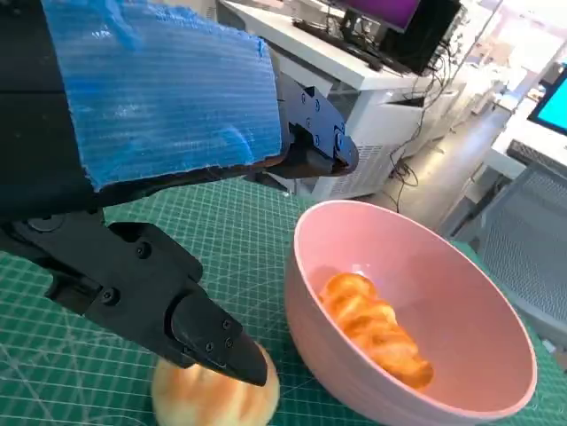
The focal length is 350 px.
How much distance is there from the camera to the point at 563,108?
1.019 meters

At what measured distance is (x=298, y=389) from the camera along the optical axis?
0.873ft

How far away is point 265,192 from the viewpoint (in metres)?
0.479

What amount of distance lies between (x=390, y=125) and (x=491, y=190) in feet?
2.885

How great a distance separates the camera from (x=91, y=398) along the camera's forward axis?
21.0 cm

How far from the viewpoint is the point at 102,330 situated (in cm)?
24.5

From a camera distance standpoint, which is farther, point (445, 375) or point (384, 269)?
point (384, 269)

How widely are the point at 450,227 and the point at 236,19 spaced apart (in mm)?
1240

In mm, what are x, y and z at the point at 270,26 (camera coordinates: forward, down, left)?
(1401, -766, 48)

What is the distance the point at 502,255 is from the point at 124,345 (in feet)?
3.697

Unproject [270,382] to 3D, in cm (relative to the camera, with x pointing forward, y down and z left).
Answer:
(22.0, 10.7, 0.8)

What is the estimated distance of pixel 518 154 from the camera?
3.435 feet

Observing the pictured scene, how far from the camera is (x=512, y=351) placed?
255 mm

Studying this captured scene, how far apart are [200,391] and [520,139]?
1.494 m

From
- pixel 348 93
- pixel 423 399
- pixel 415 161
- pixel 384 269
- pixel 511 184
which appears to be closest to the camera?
pixel 423 399

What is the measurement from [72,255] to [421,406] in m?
0.188

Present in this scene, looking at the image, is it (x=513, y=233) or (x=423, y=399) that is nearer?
(x=423, y=399)

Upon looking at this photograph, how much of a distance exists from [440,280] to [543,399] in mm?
172

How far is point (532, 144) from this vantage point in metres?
1.274

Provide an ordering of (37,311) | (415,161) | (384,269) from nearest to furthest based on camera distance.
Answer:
(37,311) < (384,269) < (415,161)

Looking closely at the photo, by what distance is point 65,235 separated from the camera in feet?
0.222

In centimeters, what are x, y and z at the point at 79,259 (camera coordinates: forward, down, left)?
(7.0, 0.9, 4.1)

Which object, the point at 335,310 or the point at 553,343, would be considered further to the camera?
the point at 553,343
